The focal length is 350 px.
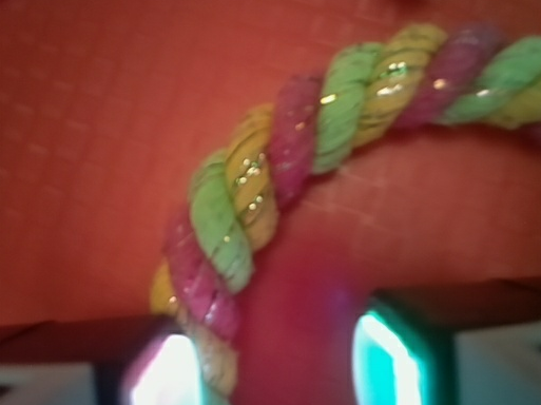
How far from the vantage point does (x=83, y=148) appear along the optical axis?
7.6 centimetres

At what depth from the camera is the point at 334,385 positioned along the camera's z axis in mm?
71

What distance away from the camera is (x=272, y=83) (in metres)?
0.076

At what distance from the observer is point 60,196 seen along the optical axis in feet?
0.249

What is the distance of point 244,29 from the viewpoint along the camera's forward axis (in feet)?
0.250

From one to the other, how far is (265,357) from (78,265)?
0.147ft

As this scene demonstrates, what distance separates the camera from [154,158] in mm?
75

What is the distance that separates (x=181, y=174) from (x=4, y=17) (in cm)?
6.1

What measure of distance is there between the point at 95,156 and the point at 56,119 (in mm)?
13

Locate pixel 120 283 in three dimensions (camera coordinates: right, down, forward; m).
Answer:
(-0.032, 0.017, 0.073)

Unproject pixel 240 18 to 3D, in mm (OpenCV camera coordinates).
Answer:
(-6, -40, 76)

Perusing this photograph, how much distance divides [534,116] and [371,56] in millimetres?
35

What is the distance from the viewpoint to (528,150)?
7.2cm

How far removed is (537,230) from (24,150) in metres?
0.115

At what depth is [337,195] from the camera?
2.89 inches

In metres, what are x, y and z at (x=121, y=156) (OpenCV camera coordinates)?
(-0.032, -0.010, 0.075)

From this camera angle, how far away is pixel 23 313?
7.5 centimetres
